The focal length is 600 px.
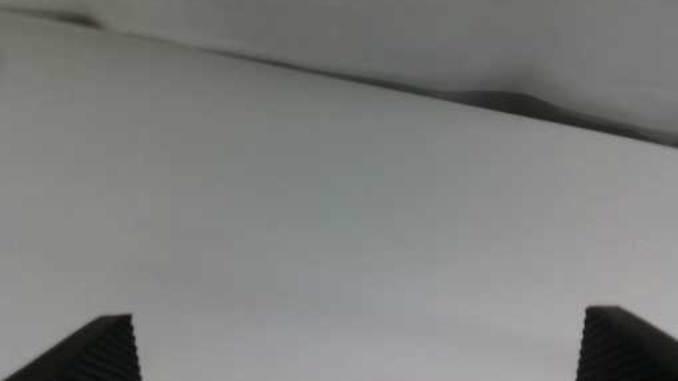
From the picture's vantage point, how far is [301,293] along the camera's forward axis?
0.464 metres

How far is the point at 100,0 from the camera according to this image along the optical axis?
1.627 ft

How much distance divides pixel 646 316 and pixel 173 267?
1.203 feet

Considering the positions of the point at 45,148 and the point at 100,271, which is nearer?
the point at 100,271

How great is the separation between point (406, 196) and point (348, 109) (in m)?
0.094

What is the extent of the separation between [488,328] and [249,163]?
232 mm

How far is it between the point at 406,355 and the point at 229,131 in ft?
0.771

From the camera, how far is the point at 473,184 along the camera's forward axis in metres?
0.502

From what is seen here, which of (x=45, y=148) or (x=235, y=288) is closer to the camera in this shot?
(x=235, y=288)

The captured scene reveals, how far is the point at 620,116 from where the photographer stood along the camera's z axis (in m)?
0.559

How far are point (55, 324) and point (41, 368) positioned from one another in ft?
1.303

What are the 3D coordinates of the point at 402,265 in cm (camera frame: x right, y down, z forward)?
(5.0, 5.9, 47.5)

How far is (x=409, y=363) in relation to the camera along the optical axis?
0.447 metres

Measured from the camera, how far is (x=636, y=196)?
50.2 cm

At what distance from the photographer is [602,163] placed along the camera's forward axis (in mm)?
512

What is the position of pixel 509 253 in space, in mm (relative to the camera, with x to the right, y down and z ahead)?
(136, 50, 481)

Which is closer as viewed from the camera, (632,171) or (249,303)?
(249,303)

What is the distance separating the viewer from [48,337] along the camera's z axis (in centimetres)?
44.2

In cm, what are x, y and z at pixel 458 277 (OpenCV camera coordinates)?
(9.4, 6.8, 47.2)

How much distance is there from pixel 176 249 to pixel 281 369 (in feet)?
0.409

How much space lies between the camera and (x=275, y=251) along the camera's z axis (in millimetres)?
475
